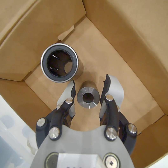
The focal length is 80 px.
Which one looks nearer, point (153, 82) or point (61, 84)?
point (153, 82)

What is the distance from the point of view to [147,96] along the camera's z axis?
161mm

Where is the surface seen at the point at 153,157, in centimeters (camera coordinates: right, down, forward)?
(13.0, 13.8, 12.4)

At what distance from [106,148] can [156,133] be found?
0.608 feet

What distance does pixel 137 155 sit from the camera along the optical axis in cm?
14.8

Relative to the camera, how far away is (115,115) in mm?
70

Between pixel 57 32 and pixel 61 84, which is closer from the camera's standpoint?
pixel 57 32

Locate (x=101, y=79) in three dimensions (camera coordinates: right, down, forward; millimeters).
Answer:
(36, -9, 164)

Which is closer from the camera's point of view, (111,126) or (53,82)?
(111,126)

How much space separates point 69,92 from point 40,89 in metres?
0.115

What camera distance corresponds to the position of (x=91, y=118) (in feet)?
0.603

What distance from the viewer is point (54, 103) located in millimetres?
186

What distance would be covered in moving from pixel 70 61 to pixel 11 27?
100mm

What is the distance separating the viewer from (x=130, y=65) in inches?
5.76

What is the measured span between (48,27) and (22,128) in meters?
0.264

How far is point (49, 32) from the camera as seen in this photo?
0.421 feet

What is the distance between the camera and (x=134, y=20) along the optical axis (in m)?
0.077

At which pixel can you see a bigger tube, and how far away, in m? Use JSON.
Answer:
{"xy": [59, 65], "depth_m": 0.135}

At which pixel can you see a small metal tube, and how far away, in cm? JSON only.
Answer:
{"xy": [88, 98], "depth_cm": 12.5}
